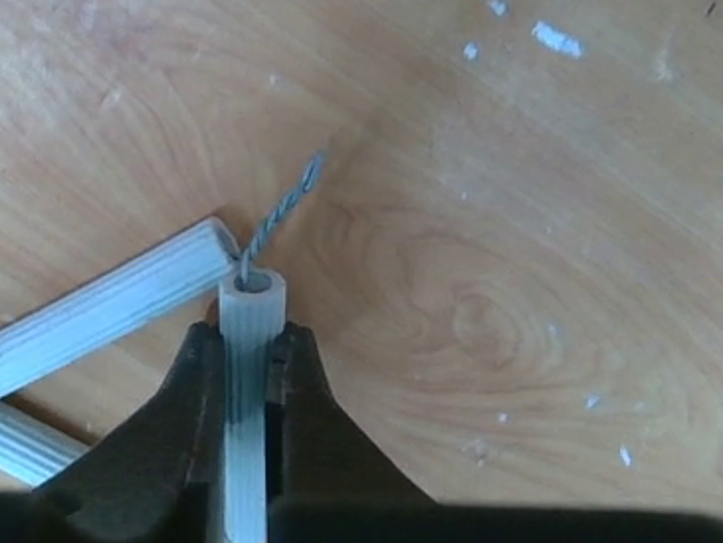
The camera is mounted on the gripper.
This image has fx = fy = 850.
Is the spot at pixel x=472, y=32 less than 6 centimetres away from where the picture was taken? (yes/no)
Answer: no
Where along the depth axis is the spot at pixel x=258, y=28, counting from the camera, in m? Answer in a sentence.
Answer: Measured from the camera, the spot at pixel x=258, y=28 is 0.130 metres away.
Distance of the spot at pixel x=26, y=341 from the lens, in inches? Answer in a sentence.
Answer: From where the picture was taken, the spot at pixel x=26, y=341 is about 5.7 inches away.
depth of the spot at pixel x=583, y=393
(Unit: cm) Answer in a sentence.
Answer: Looking through the camera, the spot at pixel x=583, y=393 is about 15.9 centimetres away.
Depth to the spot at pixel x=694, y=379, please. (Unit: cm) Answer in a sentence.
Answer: Relative to the camera, the spot at pixel x=694, y=379 sits at a depth of 15.8 centimetres.
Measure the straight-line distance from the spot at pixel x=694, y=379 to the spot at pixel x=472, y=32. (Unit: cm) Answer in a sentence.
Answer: In the real scene, the spot at pixel x=694, y=379 and the spot at pixel x=472, y=32 are separated by 7.5 centimetres, point to point.
